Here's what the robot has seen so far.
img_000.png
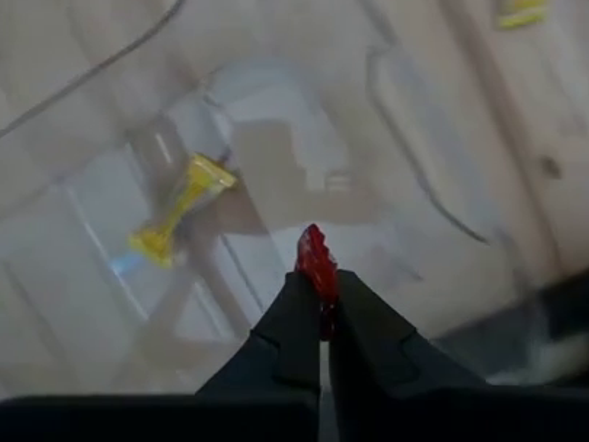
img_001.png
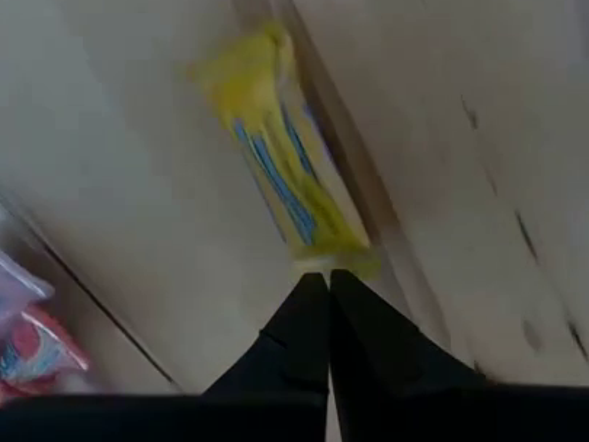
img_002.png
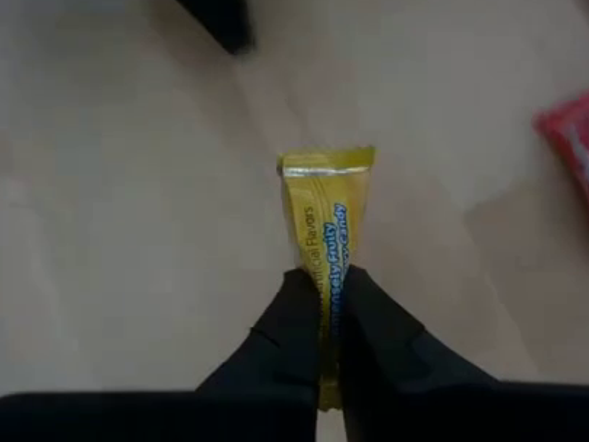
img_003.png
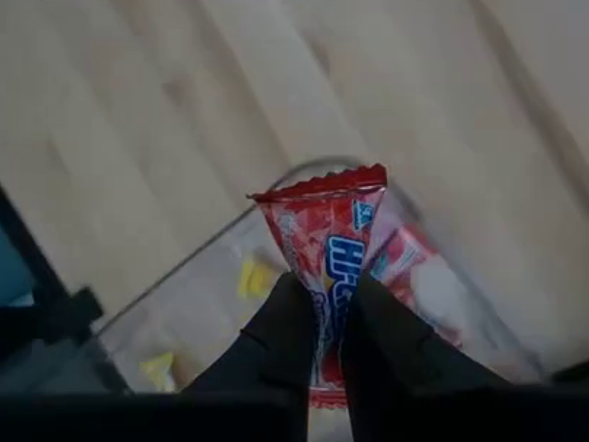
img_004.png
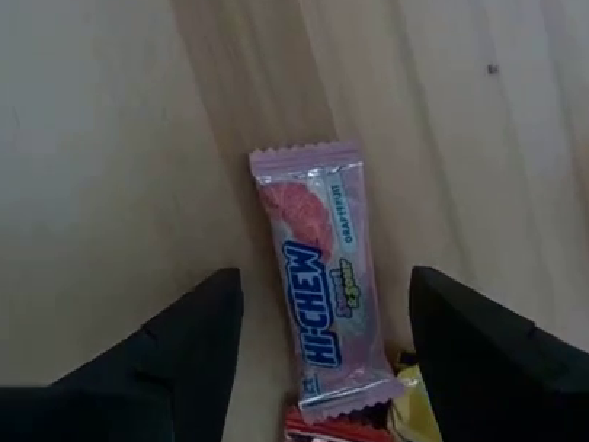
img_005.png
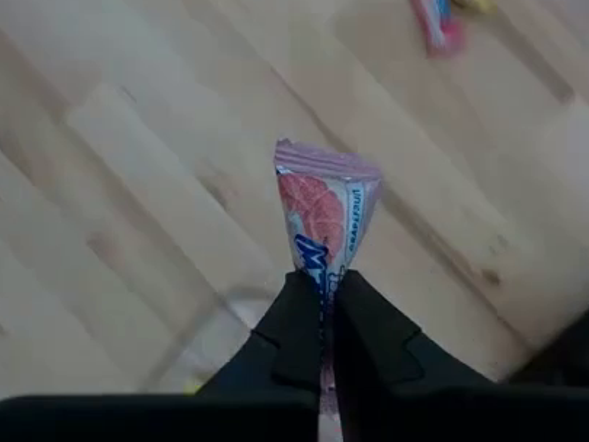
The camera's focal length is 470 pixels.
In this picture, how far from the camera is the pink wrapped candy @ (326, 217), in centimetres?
10.3 cm

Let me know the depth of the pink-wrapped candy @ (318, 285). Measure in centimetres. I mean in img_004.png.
10.4 cm

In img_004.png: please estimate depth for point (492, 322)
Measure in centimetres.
7.8 cm

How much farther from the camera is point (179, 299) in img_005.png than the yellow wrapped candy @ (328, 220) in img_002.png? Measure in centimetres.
24.3 cm

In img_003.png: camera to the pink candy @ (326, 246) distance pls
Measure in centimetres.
9.2 cm

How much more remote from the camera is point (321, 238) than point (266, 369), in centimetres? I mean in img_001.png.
4.7 cm

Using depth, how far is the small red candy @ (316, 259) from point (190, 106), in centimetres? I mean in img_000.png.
16.3 cm

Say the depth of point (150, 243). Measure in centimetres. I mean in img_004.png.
10.3 cm

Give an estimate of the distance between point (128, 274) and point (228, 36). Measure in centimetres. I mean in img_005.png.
18.4 cm

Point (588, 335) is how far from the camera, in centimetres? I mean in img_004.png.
13.3 cm

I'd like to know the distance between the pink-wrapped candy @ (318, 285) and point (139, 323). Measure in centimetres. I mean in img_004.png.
4.1 cm

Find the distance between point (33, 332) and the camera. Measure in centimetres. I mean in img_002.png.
16.9 cm

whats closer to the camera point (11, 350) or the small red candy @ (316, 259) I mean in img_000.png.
The small red candy @ (316, 259)

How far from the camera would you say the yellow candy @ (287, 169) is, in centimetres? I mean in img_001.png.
10.1 cm

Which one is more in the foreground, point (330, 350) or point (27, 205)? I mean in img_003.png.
Point (330, 350)

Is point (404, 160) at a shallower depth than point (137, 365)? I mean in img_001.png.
Yep

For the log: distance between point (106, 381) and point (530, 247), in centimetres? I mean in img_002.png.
14.9 cm

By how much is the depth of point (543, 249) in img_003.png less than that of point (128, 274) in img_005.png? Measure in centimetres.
5.7 cm

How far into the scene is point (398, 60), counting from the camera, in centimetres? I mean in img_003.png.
27.2 cm

